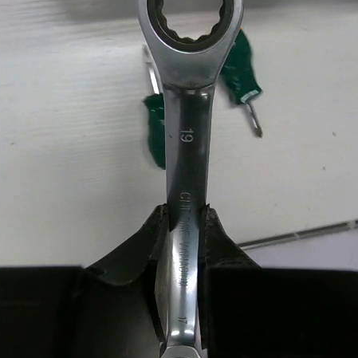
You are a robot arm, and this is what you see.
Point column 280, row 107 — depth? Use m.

approx. 0.276 metres

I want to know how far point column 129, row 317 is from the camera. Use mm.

approx. 56 millimetres

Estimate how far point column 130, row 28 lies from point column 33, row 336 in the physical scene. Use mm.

approx. 246 millimetres

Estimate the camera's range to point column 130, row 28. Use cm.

approx. 24.0 centimetres

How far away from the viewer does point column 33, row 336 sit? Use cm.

approx. 3.2 centimetres

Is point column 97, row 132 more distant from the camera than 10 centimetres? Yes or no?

yes

